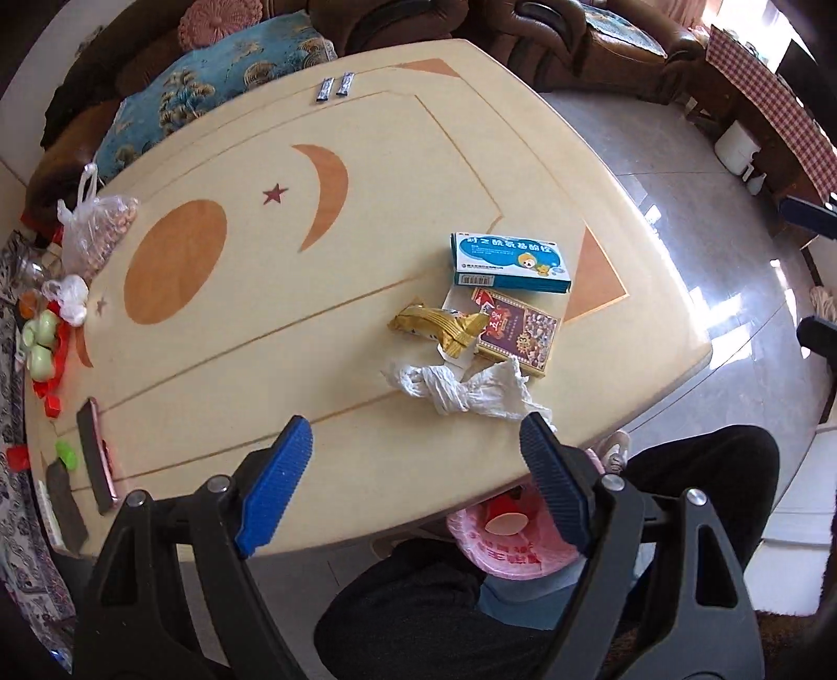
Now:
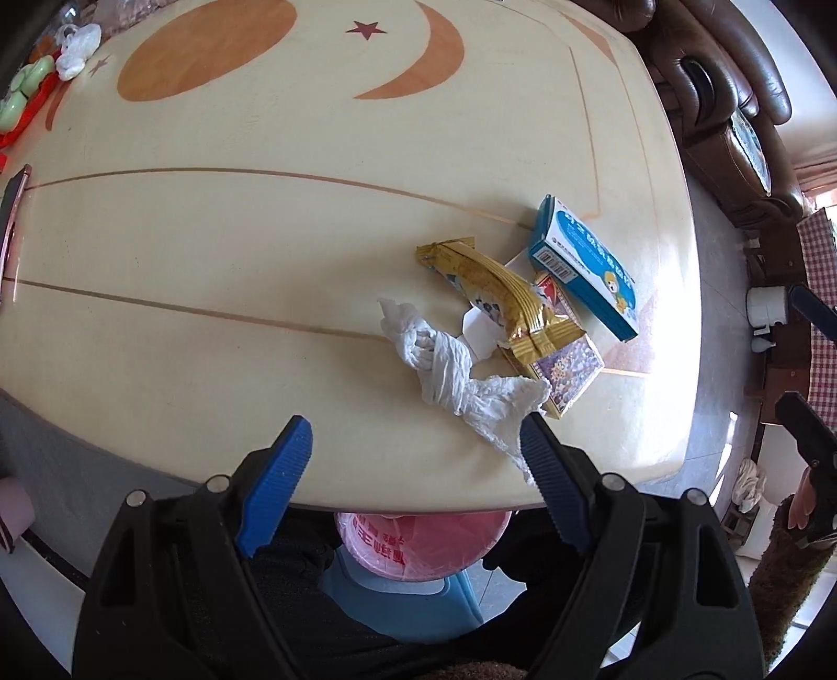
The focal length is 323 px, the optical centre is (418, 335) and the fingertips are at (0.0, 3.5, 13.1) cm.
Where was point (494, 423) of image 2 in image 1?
[498, 404]
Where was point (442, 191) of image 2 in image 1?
[385, 280]
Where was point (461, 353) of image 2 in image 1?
[442, 372]
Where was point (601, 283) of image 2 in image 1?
[517, 268]
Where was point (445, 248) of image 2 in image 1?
[401, 316]
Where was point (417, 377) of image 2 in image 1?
[429, 402]
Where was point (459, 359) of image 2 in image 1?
[442, 376]
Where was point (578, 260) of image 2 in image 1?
[489, 266]
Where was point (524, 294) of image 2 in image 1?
[443, 319]
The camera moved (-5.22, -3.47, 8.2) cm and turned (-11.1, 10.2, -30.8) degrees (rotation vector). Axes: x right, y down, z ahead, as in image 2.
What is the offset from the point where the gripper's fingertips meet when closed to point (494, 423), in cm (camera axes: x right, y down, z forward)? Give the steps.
Match in image 1: (498, 404)
Lens distortion: small
Without the rotation = (498, 404) rotated by (11.1, -10.2, 30.8) degrees = (412, 357)
Shift in x = 412 − 494 = -82 px
Pixels from centre = 412 − 418 = -6 px
Depth = (focal length × move right − pixels from centre × move ahead) / shift = (323 × (-5.22) − (-6) × 8.2) / (-82) = (-1686.06 − (-49.2)) / (-82) = -1636.86 / (-82) = 20.0 cm
Right of the camera ≈ 4.9 cm
Down from the camera ≈ 5.7 cm
From the fingertips = (right, down, depth) − fingertips = (4.9, 5.7, 20.0) − (0.0, 3.5, 13.1) = (4.9, 2.2, 6.9) cm
Between the fingers? no
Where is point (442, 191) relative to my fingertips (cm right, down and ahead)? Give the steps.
Match in image 1: (385, 280)
Lens distortion: small
Without the rotation = (385, 280) rotated by (11.1, -10.2, 30.8) degrees = (378, 187)
Shift in x = 378 − 442 = -64 px
Pixels from centre = 378 − 418 = -40 px
Depth = (focal length × move right − pixels from centre × move ahead) / shift = (323 × (-5.22) − (-40) × 8.2) / (-64) = (-1686.06 − (-328)) / (-64) = -1358.06 / (-64) = 21.2 cm
Right of the camera ≈ 1.7 cm
Down from the camera ≈ -10.2 cm
From the fingertips = (right, down, depth) − fingertips = (1.7, -10.2, 21.2) − (0.0, 3.5, 13.1) = (1.7, -13.7, 8.1) cm
Between the fingers? no
